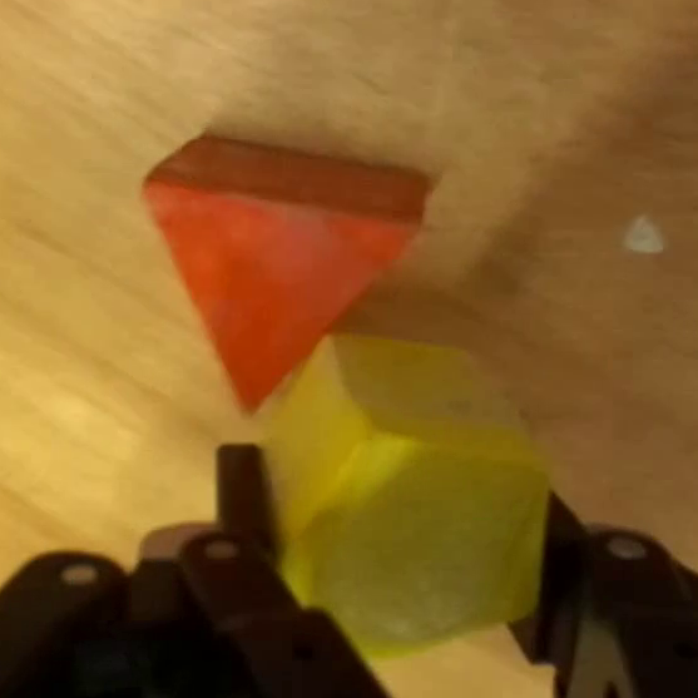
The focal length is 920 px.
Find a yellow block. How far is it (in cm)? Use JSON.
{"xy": [404, 459], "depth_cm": 12.4}
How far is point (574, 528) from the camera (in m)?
0.137
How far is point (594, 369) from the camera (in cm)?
18.9
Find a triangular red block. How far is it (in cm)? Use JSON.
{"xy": [287, 224], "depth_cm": 15.6}
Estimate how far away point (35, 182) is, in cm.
20.0
